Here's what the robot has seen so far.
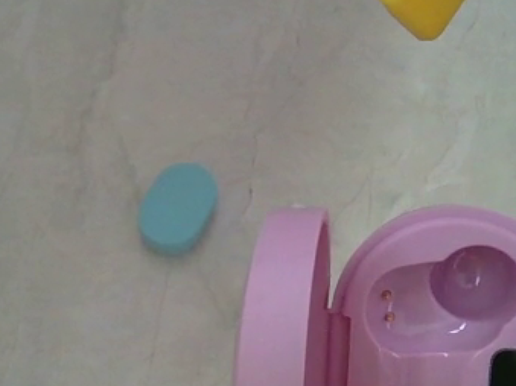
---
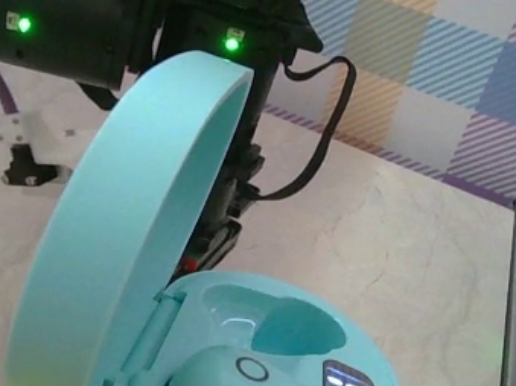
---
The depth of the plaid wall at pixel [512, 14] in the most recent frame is 66cm.
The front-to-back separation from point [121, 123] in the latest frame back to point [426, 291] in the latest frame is 46cm.
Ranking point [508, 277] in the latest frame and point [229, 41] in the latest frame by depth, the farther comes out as point [508, 277] in the latest frame.
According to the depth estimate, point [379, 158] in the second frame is 72cm from the camera.
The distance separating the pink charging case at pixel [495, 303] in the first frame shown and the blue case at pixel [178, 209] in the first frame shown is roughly 29cm.
